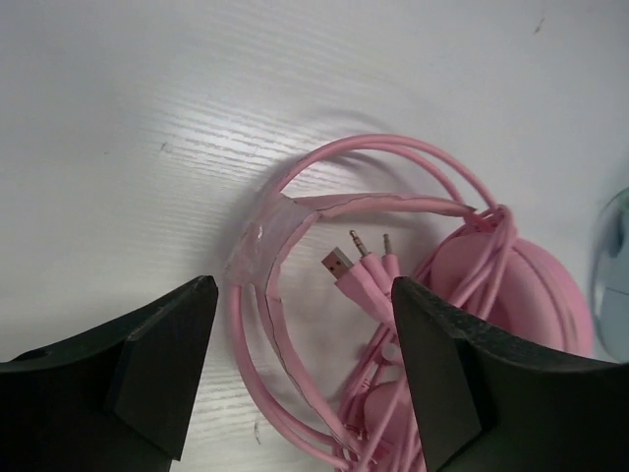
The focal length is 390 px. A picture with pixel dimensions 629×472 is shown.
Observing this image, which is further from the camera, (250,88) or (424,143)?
(424,143)

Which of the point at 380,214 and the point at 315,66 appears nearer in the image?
the point at 315,66

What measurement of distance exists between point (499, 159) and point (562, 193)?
0.299 ft

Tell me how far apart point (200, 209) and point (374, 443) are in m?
0.145

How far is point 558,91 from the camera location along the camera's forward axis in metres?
0.341

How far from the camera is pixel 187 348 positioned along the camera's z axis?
0.120m

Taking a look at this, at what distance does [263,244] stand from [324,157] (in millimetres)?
73

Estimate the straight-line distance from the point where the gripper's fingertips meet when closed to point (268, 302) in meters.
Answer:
0.031

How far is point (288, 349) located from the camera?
180 mm

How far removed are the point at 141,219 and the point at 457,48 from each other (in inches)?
9.84

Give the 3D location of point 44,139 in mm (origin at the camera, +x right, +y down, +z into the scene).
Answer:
(-122, -46, 170)

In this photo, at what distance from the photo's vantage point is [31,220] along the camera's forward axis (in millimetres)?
169

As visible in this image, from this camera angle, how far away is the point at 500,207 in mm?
212

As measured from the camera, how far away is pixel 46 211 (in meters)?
0.172

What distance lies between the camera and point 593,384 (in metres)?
0.042

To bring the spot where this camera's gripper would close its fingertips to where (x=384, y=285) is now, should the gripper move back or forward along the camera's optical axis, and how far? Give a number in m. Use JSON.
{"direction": "forward", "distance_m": 0.029}

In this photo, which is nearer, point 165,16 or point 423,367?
point 423,367

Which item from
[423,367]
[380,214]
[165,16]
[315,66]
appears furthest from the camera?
[380,214]

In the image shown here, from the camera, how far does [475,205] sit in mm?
298

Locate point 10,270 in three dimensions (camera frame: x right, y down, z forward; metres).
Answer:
(-0.134, 0.013, 0.167)

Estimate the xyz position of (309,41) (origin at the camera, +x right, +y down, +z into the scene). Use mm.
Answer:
(-5, -118, 227)

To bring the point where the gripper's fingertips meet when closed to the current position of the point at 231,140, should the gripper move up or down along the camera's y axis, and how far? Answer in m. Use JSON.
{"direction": "up", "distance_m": 0.071}

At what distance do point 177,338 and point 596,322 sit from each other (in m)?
0.428

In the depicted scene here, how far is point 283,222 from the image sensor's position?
0.584 ft

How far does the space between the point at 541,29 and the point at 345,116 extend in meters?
0.219

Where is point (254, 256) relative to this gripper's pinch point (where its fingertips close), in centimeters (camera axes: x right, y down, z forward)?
(-2.4, -0.9, 3.2)

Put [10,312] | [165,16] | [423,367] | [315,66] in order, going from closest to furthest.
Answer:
[423,367], [10,312], [165,16], [315,66]
